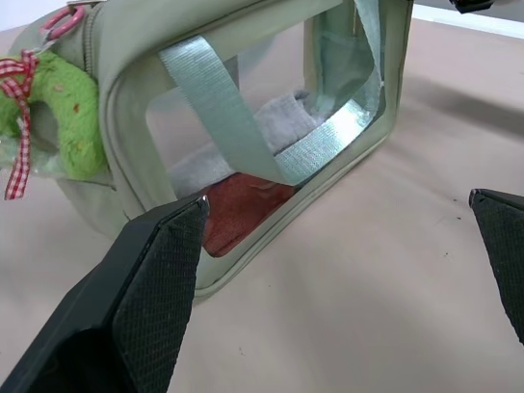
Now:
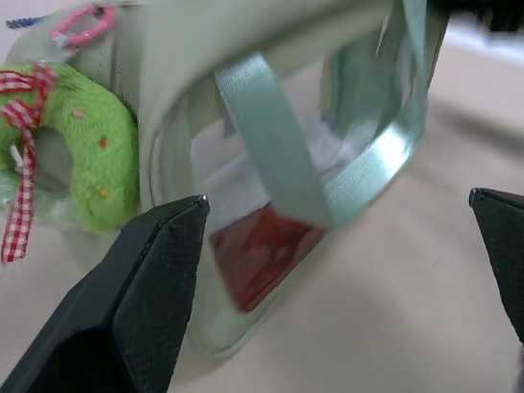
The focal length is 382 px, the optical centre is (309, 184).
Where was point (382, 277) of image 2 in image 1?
[387, 268]
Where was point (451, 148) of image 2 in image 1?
[452, 132]
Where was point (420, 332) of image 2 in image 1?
[427, 319]
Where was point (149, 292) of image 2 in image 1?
on the gripper
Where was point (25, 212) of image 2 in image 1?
moved
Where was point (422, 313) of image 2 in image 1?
[428, 300]
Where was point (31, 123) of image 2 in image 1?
moved
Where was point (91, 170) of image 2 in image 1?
moved
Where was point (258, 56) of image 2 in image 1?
moved
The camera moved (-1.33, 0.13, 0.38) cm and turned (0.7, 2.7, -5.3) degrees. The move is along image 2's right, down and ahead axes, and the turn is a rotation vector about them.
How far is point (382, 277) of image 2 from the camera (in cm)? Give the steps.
In image 1: (387, 268)
Lens distortion: small
Without the rotation = (387, 268) rotated by (-0.7, -2.7, 5.3) degrees = (360, 278)
Shift in x = 360 - 382 = -22 px
Pixels from centre = 360 - 309 = 51 px
Depth = (focal length · move right - pixels from centre · move ahead) / shift = (382 · (-1.33) - 51 · 0.38) / (-22) = (-508.06 - 19.38) / (-22) = -527.44 / (-22) = 24.0 cm
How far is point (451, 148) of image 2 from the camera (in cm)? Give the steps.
In image 1: (452, 132)
Lens distortion: small
Without the rotation = (452, 132) rotated by (-0.7, -2.7, 5.3) degrees = (436, 150)
Shift in x = 436 - 451 = -15 px
Pixels from centre = 436 - 309 = 127 px
Depth = (focal length · move right - pixels from centre · move ahead) / shift = (382 · (-1.33) - 127 · 0.38) / (-15) = (-508.06 - 48.26) / (-15) = -556.32 / (-15) = 37.1 cm
